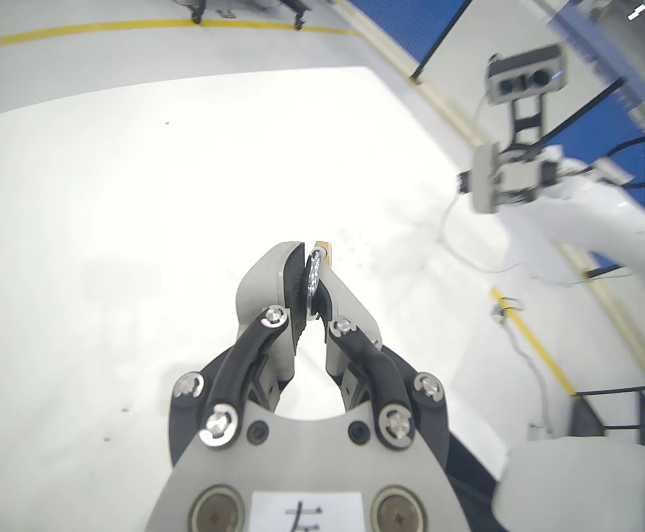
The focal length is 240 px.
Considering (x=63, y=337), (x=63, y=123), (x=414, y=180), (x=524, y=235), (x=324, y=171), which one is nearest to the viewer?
(x=63, y=337)

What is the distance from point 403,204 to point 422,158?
7.29 inches

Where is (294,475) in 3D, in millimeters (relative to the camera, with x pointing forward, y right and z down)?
(52, -4, 47)

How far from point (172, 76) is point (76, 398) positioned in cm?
164.2

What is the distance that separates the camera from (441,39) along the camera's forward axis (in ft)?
7.02

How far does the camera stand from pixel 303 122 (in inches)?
16.25

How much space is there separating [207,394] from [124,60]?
1813 mm

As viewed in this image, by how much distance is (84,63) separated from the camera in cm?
104.1

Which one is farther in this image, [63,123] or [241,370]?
[63,123]

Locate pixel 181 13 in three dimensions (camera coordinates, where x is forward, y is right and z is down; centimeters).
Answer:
(146.8, -88.7, -170.3)

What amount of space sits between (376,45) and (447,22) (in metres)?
0.74

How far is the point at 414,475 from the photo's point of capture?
0.173 ft

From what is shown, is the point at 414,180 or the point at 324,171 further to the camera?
the point at 414,180

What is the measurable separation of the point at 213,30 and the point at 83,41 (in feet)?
2.65

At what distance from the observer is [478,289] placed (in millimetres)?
458

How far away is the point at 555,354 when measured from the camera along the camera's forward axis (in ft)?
5.75

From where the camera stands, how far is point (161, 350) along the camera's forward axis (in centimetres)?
21.2

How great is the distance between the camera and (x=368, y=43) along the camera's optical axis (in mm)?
2472

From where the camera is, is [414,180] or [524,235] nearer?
[414,180]

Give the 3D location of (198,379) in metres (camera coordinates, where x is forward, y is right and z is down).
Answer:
(0.075, -0.036, 0.036)

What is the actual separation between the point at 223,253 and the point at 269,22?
8.329 ft

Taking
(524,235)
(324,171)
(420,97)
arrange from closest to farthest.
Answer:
1. (324,171)
2. (524,235)
3. (420,97)

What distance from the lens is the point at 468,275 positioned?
459 millimetres
